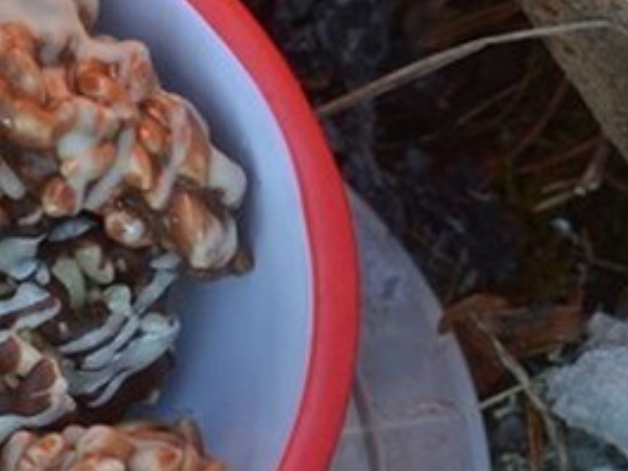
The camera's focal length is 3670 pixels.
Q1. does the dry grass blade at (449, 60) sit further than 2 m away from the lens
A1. no

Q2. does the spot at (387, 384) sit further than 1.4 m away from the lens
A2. no

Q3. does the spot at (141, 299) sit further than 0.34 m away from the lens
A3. yes

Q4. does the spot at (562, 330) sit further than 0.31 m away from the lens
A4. yes

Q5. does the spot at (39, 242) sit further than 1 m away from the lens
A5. no

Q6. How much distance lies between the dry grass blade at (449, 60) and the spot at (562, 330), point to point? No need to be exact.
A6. 6 cm

